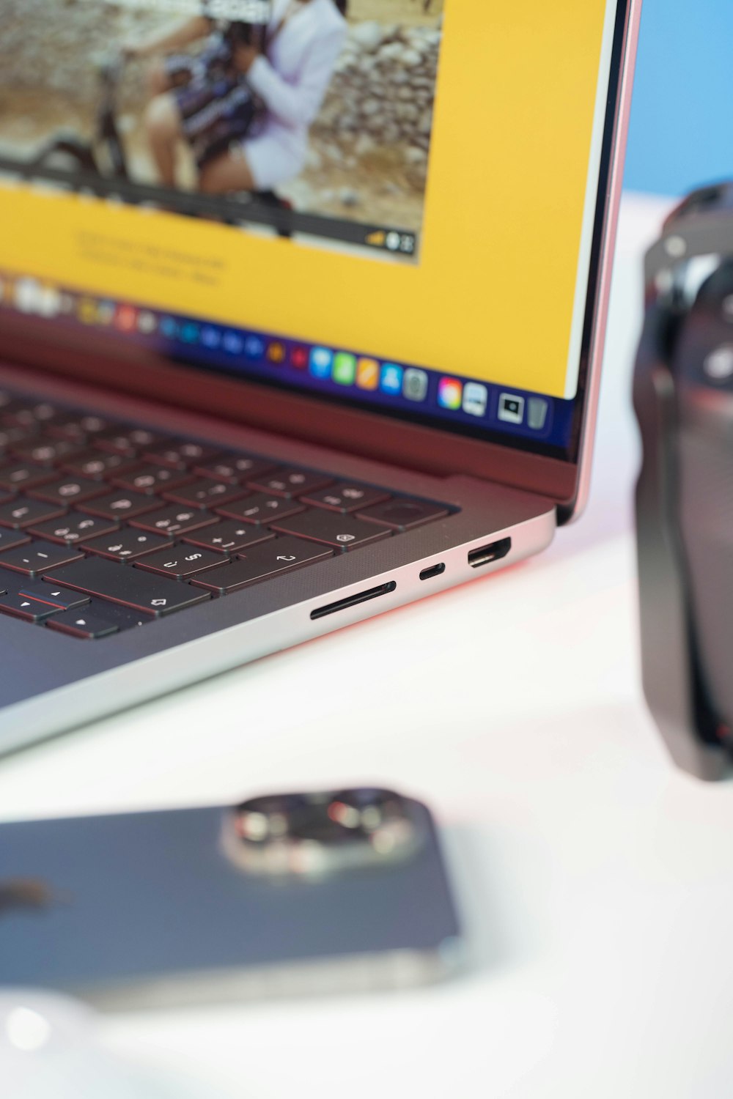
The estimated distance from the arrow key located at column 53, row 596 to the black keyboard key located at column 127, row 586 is 1.6 centimeters.
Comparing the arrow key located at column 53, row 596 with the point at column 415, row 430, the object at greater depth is the point at column 415, row 430.
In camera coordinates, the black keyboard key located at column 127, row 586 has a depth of 39.7 centimeters.
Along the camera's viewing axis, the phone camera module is 31.3 centimeters out.
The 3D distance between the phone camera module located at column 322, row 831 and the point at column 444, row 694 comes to 7.9 centimeters.
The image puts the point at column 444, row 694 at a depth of 38.6 centimeters.
